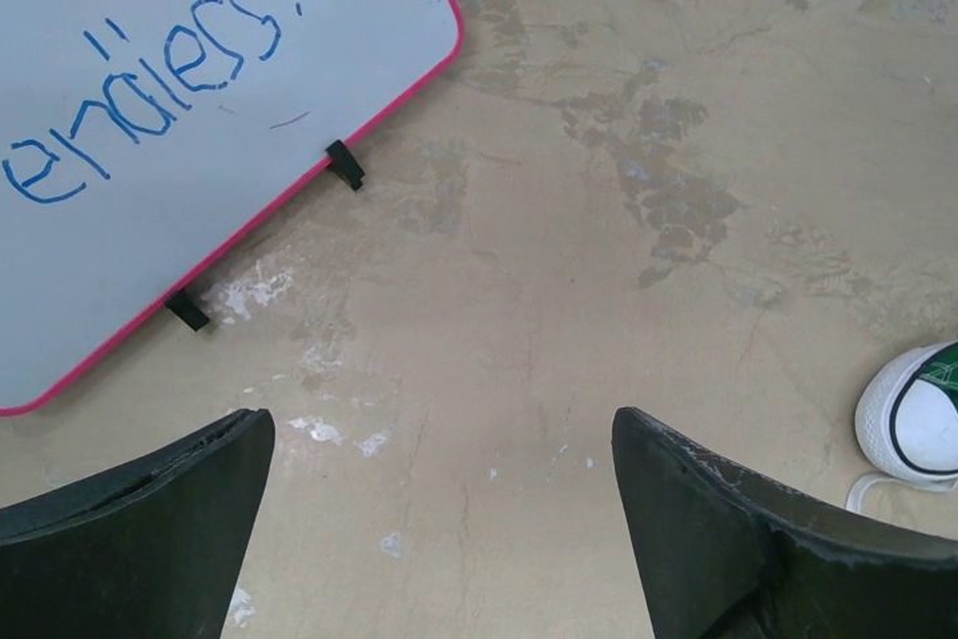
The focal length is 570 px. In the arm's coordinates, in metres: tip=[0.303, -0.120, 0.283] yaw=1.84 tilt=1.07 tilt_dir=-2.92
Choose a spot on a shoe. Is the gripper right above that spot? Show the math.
Shoe: pixel (941, 420)
Going straight down, the gripper lands at: (424, 449)
Gap right in the picture: about 0.364 m
Gap up in the picture: about 0.019 m
Picture right, in the arm's axes = (cos(yaw), sin(yaw)) = (cos(1.84), sin(1.84)) = (-0.266, 0.964)
Picture up, in the arm's axes = (-sin(yaw), cos(yaw)) = (-0.964, -0.266)
Move = gap right * picture right + gap up * picture up = 0.364 * (-0.266, 0.964) + 0.019 * (-0.964, -0.266) = (-0.115, 0.346) m
New position = tip + move = (0.303, -0.120) + (-0.115, 0.346) = (0.188, 0.226) m
Length of the move = sqrt((-0.115)^2 + 0.346^2) = 0.365 m
Lined up (within 0.02 m)? 0.365 >= 0.02, so no
